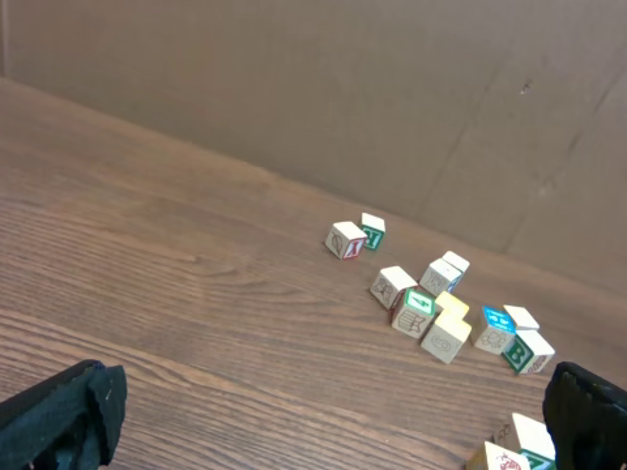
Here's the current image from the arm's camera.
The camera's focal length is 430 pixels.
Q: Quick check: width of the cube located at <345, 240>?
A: 0.040m.
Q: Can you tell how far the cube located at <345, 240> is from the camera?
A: 0.468m.
